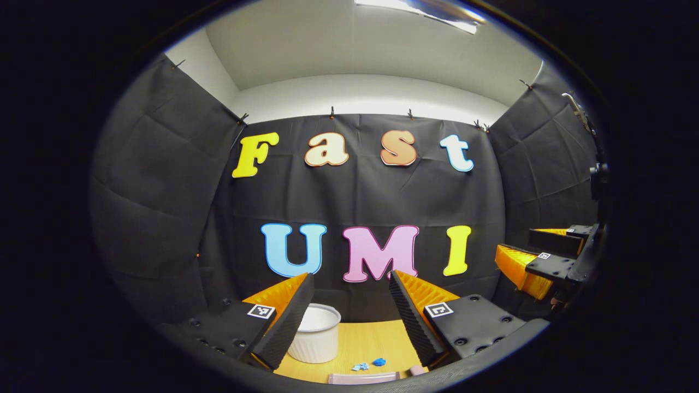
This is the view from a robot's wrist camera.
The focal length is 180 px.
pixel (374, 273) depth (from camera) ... 643 mm.
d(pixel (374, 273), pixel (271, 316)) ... 656 mm.
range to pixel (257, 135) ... 781 mm.
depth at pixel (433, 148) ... 756 mm.
